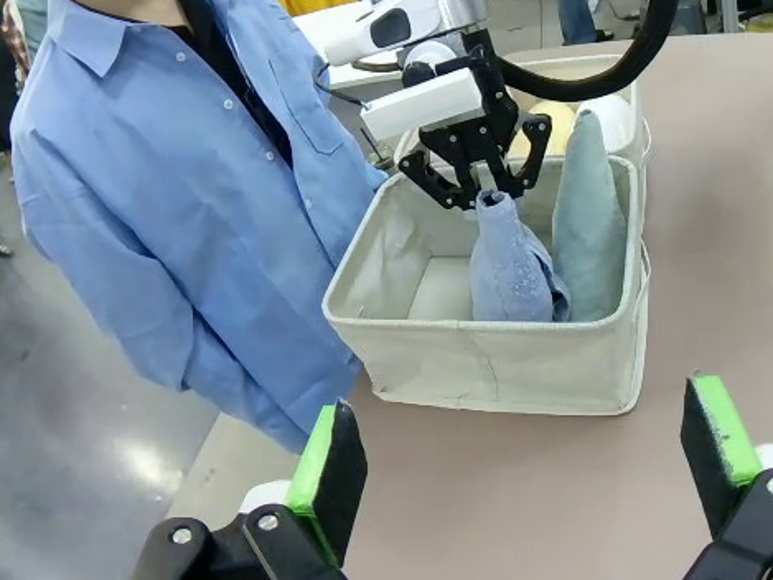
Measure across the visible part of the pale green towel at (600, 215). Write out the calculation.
True size ≈ 6.9 cm
Endpoints: (554, 215), (627, 215)
Size in the image = 627 − 554 = 73 px
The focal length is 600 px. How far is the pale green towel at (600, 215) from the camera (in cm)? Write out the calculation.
Distance = focal length × true size ÷ size in the image = 600 × 6.9 ÷ 73 = 56.7 cm
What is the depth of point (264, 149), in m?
0.69
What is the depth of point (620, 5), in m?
3.37
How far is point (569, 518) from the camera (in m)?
0.47
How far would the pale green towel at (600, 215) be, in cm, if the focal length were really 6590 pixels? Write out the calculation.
Distance = focal length × true size ÷ size in the image = 6590 × 6.9 ÷ 73 = 622.9 cm
